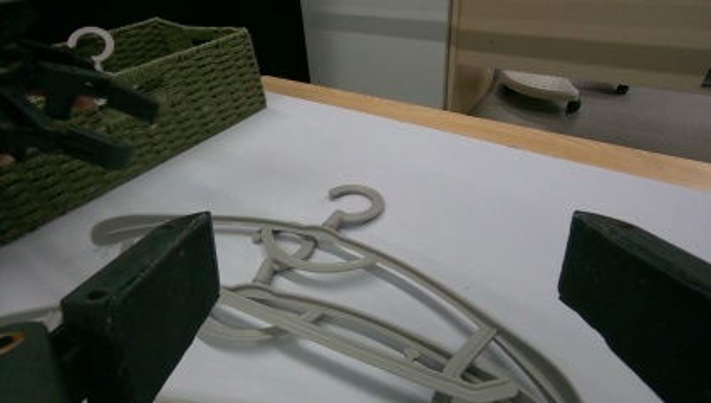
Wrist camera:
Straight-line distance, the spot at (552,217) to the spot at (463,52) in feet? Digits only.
4.1

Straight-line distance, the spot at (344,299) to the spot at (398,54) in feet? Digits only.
4.7

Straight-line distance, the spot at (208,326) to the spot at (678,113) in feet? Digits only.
6.8

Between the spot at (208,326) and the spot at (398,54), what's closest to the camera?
spot at (208,326)

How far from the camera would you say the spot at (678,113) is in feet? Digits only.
5.2

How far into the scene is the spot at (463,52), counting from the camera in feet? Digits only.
4.6

